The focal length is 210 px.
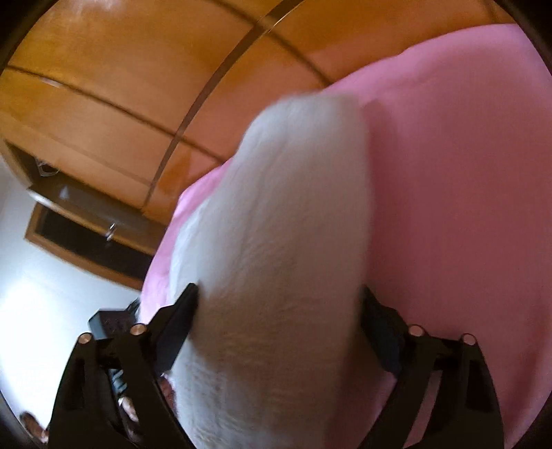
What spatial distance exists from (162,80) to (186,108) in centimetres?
9.3

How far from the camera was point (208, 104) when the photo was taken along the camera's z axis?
0.372m

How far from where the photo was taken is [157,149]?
20.75 inches

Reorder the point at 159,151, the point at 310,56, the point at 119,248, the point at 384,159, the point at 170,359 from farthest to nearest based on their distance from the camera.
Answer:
the point at 119,248 → the point at 159,151 → the point at 310,56 → the point at 384,159 → the point at 170,359

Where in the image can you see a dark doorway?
(69, 242)

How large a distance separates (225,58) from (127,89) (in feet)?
0.817

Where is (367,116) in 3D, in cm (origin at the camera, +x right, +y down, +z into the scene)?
(10.2, -12.6, 19.4)

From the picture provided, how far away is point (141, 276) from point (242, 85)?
5.698 feet

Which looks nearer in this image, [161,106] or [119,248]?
[161,106]

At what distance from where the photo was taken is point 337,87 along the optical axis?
0.273 metres

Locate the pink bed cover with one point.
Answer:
[466, 173]

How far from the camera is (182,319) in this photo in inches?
3.57

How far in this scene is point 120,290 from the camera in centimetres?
165.1

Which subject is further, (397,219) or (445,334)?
(397,219)

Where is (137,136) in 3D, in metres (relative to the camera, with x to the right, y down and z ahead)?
(-0.395, -0.270, 0.473)

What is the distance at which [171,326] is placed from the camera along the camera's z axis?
80 mm

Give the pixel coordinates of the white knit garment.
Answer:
(276, 263)

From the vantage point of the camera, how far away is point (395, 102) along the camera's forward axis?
0.552 ft

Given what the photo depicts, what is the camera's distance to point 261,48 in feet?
0.812

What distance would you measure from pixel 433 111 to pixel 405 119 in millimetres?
31
